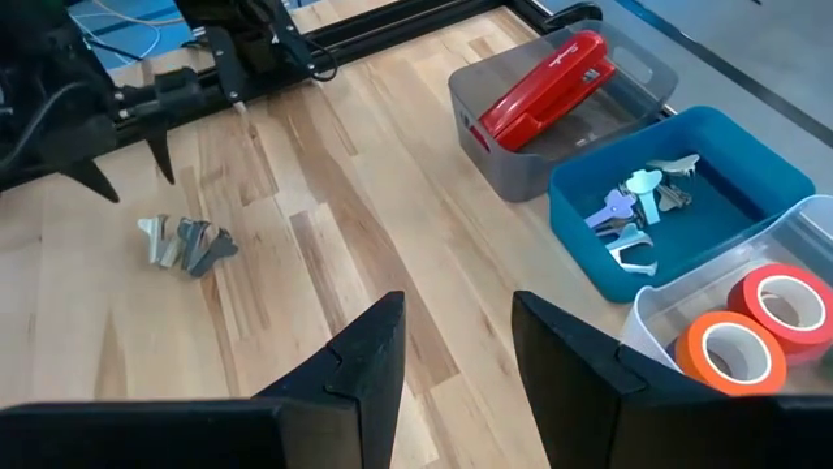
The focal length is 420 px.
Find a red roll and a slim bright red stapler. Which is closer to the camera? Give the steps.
Red roll: at (778, 291), depth ~ 31.7 cm
Slim bright red stapler: at (568, 76), depth ~ 42.6 cm
Comparison: 31.7 < 42.6
Closer: red roll
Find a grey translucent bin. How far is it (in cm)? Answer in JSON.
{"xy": [622, 106], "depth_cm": 47.4}
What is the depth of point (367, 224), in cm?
44.3
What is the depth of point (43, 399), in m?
0.374
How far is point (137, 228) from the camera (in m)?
0.471
